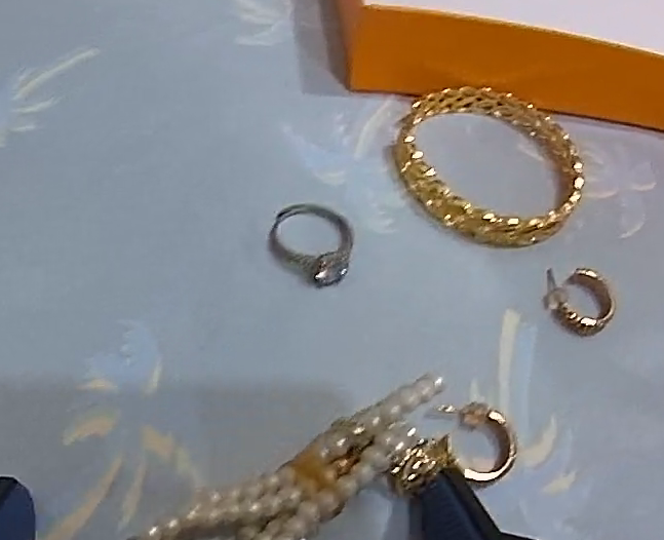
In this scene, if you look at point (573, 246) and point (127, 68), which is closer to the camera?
point (573, 246)

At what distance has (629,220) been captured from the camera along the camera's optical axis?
180mm

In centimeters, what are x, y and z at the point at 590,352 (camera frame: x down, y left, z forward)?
(2.0, -6.6, 15.0)

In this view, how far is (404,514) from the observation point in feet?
0.397

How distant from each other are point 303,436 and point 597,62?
0.155 meters

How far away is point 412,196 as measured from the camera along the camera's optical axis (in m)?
0.171

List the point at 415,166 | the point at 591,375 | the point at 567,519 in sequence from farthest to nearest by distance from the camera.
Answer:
the point at 415,166 → the point at 591,375 → the point at 567,519

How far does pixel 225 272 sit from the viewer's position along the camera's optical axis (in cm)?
14.9

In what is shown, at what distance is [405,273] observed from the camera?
156 millimetres

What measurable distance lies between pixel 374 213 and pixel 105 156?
75 millimetres

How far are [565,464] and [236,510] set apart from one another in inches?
2.93

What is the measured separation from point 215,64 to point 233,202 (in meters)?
0.061

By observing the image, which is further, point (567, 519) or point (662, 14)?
point (662, 14)

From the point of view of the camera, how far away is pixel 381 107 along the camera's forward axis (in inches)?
7.56

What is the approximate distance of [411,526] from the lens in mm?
120

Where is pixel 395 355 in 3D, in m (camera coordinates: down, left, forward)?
(0.019, -0.015, 0.142)

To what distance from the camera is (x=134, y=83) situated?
186 mm
